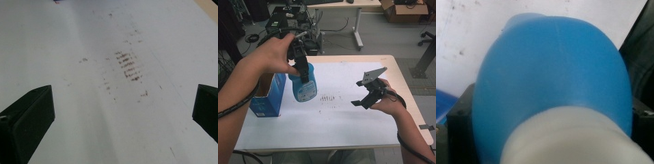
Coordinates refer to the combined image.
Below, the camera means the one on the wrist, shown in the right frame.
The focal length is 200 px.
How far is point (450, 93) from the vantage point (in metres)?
0.36

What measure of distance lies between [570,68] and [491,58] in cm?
3.6

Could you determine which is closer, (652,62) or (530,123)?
(530,123)

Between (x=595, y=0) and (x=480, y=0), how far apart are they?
0.19 meters

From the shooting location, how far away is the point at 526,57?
0.08m

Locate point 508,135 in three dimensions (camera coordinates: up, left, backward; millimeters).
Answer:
(-21, 15, -77)

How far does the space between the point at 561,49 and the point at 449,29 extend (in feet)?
1.00

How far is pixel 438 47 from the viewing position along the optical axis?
33.3cm

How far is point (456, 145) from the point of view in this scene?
0.09 metres

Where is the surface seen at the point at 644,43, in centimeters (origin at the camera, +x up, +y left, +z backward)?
(9.4, -24.0, -50.7)

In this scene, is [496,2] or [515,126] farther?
[496,2]

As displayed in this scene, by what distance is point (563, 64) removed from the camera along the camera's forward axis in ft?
0.27

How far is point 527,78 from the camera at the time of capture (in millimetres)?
80

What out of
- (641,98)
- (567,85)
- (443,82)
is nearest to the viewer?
(567,85)

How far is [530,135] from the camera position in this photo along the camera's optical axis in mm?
62

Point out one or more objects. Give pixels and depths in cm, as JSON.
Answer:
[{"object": "bottle", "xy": [549, 74], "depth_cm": 8.0}]

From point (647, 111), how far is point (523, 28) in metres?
0.07

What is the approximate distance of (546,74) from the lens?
0.08 metres
